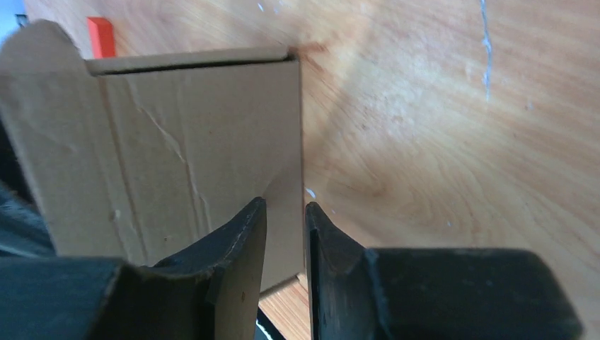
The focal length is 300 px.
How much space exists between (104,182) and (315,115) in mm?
91

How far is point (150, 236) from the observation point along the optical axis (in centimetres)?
12.5

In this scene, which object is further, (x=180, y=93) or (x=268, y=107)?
(x=268, y=107)

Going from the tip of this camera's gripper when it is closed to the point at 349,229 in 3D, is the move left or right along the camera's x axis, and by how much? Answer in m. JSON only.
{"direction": "right", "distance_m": 0.032}

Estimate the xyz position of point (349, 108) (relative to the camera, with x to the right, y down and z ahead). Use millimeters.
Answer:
(22, -26, 130)

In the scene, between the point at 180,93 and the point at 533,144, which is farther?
the point at 180,93

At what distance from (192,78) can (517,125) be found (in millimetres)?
112

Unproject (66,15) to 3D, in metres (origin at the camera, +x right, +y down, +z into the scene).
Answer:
(-0.278, -0.183, 0.362)

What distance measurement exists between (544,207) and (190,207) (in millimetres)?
129

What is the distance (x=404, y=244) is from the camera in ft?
0.435

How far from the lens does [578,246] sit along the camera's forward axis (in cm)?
9.0

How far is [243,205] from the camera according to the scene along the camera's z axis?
0.147 metres

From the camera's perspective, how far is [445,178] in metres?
0.111

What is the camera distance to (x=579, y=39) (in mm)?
77

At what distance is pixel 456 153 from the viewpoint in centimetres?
10.6

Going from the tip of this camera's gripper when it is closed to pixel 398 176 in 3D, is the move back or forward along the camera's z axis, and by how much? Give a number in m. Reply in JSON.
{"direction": "back", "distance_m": 0.025}

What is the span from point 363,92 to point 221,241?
0.261ft

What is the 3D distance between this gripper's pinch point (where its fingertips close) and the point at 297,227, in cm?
3.0

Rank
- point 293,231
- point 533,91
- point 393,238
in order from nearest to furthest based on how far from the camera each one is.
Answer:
1. point 533,91
2. point 393,238
3. point 293,231

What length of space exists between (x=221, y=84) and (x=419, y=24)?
0.076 m

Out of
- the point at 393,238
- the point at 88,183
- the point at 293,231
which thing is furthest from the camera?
the point at 293,231

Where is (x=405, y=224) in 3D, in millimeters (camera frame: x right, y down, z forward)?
(46, 24, 129)

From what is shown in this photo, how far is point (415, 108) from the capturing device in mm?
111

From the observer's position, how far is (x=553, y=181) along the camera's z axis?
89 millimetres

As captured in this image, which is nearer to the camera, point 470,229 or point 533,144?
point 533,144

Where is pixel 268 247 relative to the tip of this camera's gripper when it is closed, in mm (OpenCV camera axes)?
(-9, 24, 13)

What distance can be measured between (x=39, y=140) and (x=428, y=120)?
0.130 metres
